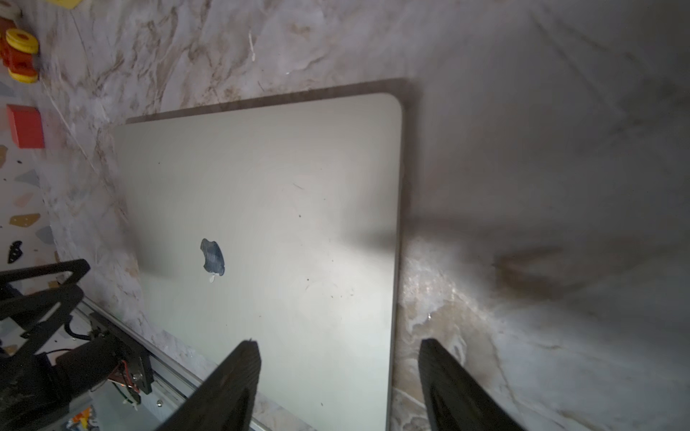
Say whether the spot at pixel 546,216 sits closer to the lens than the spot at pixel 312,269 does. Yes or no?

yes

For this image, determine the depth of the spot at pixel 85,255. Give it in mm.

417 mm

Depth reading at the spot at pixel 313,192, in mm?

150 mm

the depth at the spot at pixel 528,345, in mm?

114 mm

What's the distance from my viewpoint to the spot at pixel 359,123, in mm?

126 mm

